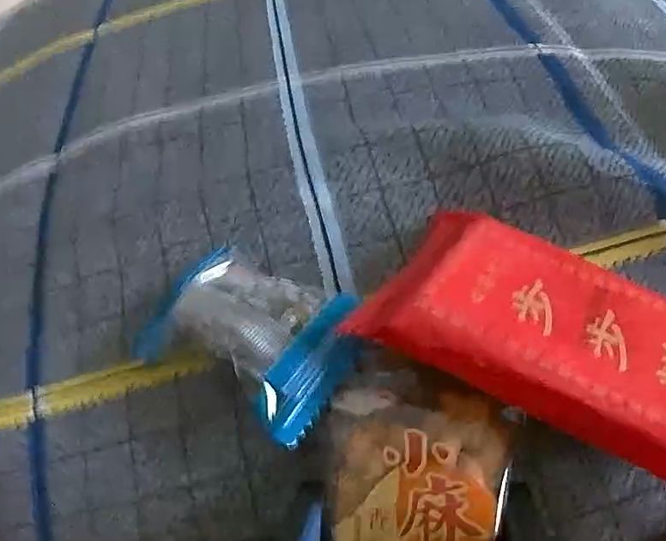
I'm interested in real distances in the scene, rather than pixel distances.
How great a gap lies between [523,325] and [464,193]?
0.058 metres

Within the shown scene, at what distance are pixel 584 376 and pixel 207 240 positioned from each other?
118 mm

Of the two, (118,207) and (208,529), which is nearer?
(208,529)

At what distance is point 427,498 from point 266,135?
0.456ft

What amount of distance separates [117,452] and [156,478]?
0.050 ft

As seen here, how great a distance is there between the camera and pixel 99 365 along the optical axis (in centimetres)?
14.9

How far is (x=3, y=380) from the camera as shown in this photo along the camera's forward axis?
15.3cm

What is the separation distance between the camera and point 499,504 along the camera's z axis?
0.096m

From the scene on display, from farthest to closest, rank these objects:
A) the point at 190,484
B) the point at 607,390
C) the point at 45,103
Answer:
the point at 45,103 → the point at 190,484 → the point at 607,390

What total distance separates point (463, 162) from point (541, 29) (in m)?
0.104

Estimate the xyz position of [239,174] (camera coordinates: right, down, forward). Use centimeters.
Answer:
(-3.2, -3.4, 18.0)

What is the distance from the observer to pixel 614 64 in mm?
199

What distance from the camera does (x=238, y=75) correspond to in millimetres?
213

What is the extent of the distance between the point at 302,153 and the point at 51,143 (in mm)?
123

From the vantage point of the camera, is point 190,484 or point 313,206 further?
point 313,206

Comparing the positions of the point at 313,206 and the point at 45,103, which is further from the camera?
the point at 45,103

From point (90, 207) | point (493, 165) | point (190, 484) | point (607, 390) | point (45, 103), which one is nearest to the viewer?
point (607, 390)

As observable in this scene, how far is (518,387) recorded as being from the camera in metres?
0.109

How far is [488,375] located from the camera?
0.112 metres

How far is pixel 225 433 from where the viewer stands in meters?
0.134

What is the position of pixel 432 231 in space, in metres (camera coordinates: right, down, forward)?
(0.028, -0.012, 0.152)

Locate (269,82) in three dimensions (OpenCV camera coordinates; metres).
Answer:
(-0.027, -0.077, 0.207)

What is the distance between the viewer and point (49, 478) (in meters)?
0.133
